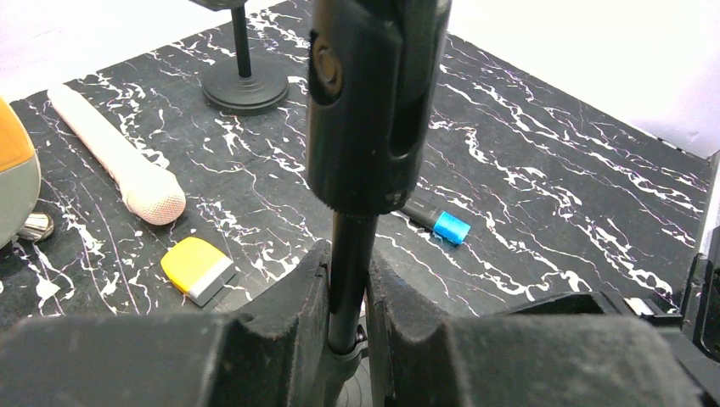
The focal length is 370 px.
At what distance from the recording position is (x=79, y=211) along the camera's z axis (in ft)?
1.141

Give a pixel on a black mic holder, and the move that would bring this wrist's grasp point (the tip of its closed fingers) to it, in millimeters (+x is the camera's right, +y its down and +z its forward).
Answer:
(352, 247), offset (2, -7, -50)

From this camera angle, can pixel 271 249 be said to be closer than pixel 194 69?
Yes

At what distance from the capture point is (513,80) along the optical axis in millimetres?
593

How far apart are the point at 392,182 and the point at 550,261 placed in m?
0.377

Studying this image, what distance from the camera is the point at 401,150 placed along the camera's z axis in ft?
0.238

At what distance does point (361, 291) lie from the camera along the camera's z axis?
11.0cm

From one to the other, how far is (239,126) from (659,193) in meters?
0.548

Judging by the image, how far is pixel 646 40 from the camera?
526 millimetres

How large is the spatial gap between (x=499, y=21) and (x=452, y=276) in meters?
0.503

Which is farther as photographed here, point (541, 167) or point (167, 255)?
point (541, 167)

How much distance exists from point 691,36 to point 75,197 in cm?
78.1

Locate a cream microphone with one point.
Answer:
[118, 164]

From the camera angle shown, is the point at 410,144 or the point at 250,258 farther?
the point at 250,258

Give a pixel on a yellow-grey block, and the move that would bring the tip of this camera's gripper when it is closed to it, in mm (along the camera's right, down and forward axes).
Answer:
(197, 269), offset (-128, 34, 157)

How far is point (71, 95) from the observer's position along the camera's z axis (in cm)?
40.5

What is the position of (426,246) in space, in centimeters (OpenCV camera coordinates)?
(7.5, 4.0, 37.8)

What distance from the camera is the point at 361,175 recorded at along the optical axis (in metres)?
0.074

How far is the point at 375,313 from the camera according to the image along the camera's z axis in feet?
0.286

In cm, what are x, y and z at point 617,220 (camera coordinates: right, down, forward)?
(31.9, 1.6, 43.9)
